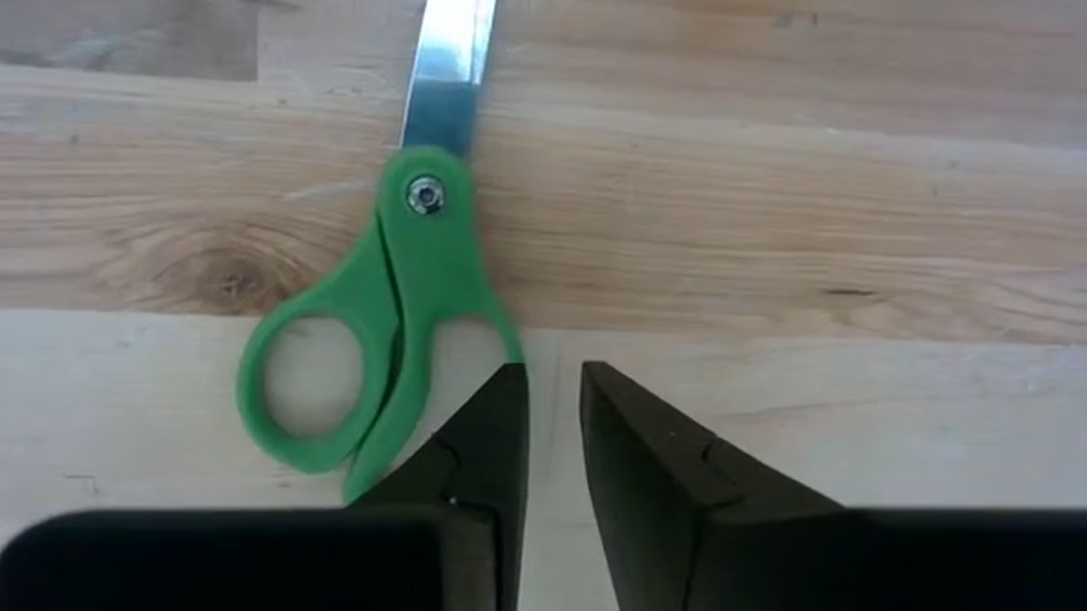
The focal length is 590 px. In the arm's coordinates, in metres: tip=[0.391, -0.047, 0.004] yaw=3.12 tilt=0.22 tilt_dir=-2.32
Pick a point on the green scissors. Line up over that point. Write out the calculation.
Green scissors: pixel (407, 283)
Spot straight below the gripper: (542, 361)
Gap right in the picture ≈ -0.027 m
Gap up in the picture ≈ 0.019 m
Picture right, in the arm's axes = (cos(yaw), sin(yaw)) = (cos(3.12), sin(3.12)) = (-1.000, 0.022)
Picture up, in the arm's axes = (-sin(yaw), cos(yaw)) = (-0.022, -1.000)
Move = gap right × picture right + gap up × picture up = -0.027 × (-1.000, 0.022) + 0.019 × (-0.022, -1.000) = (0.027, -0.020) m
Target = tip + move = (0.391, -0.047) + (0.027, -0.020) = (0.418, -0.067) m
Distance to move = √(0.027² + (-0.020)²) = 0.034 m
Lined up to begin with (within 0.02 m)? 0.034 ≥ 0.02, so no
